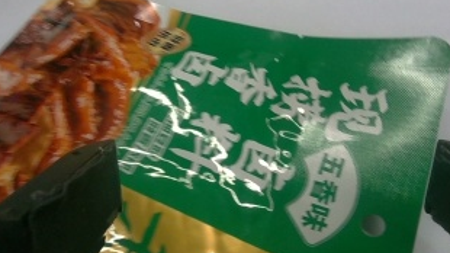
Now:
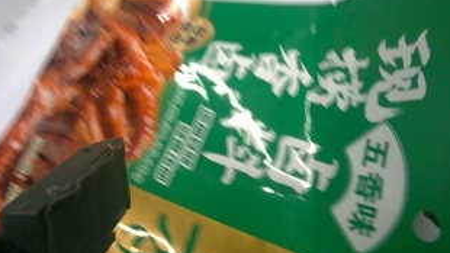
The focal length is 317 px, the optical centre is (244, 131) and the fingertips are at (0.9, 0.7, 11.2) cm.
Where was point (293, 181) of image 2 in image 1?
[253, 180]
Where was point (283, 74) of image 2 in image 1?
[251, 87]
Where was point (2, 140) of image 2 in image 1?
out of view
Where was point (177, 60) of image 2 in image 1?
[153, 61]
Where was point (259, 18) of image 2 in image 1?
[234, 37]
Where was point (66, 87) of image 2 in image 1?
[28, 71]
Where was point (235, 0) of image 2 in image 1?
[213, 19]
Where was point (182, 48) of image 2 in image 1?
[158, 51]
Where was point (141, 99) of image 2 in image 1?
[112, 92]
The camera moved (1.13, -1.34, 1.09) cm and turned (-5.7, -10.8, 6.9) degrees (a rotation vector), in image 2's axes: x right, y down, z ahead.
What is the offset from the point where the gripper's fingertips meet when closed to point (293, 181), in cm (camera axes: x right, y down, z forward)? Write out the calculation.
In image 1: (253, 180)
Lens distortion: small
With the camera's turn undone = (253, 180) rotated by (5.7, 10.8, -6.9) degrees = (317, 144)
Disparity in y = 144 - 181 = -37 px
Pixels from centre = 144 - 131 = 13 px
Depth = (focal length * move down - pixels from centre * move ahead) / disparity = (317 * (-1.34) - 13 * 1.09) / (-37) = (-424.78 - 14.17) / (-37) = -438.95 / (-37) = 11.9 cm
Right of the camera = (x - centre x) * depth / focal length = (293 - 244) * 11.9 / 317 = 1.8 cm
Down from the camera = (y - centre y) * depth / focal length = (181 - 131) * 11.9 / 317 = 1.9 cm
Offset = (right, down, depth) - fingertips = (1.8, 1.9, 11.9) - (0.9, 0.7, 11.2) = (0.9, 1.2, 0.7) cm
Between the fingers? maybe
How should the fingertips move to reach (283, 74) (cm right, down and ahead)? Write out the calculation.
In image 1: (251, 87)
Lens distortion: small
With the camera's turn undone = (251, 87) rotated by (5.7, 10.8, -6.9) degrees = (305, 49)
Disparity in y = 49 - 74 = -25 px
Pixels from centre = 49 - 131 = -82 px
Depth = (focal length * move down - pixels from centre * move ahead) / disparity = (317 * (-1.34) - (-82) * 1.09) / (-25) = (-424.78 - (-89.38)) / (-25) = -335.4 / (-25) = 13.4 cm
Right of the camera = (x - centre x) * depth / focal length = (283 - 244) * 13.4 / 317 = 1.6 cm
Down from the camera = (y - centre y) * depth / focal length = (74 - 131) * 13.4 / 317 = -2.4 cm
Offset = (right, down, depth) - fingertips = (1.6, -2.4, 13.4) - (0.9, 0.7, 11.2) = (0.7, -3.1, 2.2) cm
Between the fingers? no
